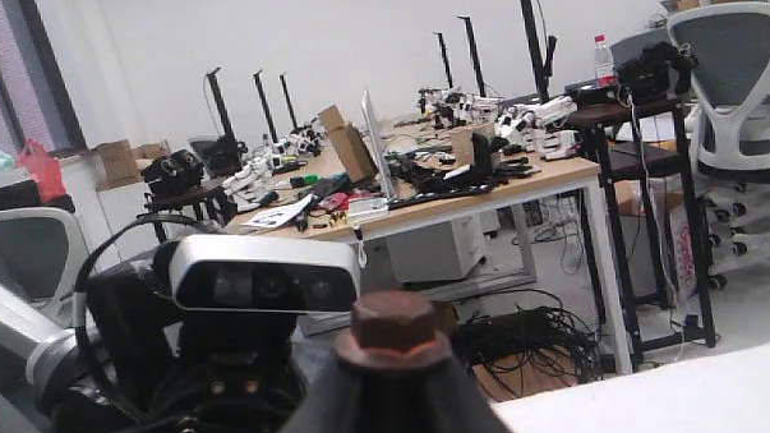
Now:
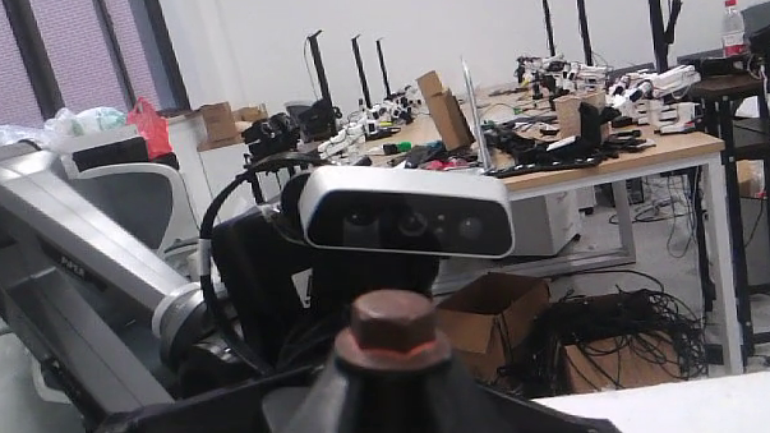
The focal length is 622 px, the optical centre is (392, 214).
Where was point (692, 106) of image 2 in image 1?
[572, 133]
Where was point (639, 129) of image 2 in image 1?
[526, 156]
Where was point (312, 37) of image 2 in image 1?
[211, 74]
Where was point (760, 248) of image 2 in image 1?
[643, 261]
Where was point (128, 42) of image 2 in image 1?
[15, 81]
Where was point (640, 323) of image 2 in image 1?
[539, 339]
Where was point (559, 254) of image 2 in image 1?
[468, 277]
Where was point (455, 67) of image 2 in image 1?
[357, 100]
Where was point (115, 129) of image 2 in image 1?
[3, 173]
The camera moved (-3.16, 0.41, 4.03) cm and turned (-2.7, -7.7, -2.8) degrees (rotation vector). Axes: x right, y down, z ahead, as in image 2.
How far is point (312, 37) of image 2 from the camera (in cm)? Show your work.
In image 1: (211, 74)
Lens distortion: small
Corrected for the turn = (211, 74) rotated by (2.7, 7.7, 2.8) degrees = (305, 41)
Disparity in x = 305 - 312 = -7 px, too small to triangulate
Depth by eye ≈ 256.1 cm
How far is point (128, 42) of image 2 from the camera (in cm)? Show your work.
In image 1: (15, 81)
Lens distortion: small
Corrected for the turn = (15, 81) rotated by (2.7, 7.7, 2.8) degrees = (125, 45)
Disparity in x = 125 - 128 = -3 px, too small to triangulate
Depth by eye ≈ 413.8 cm
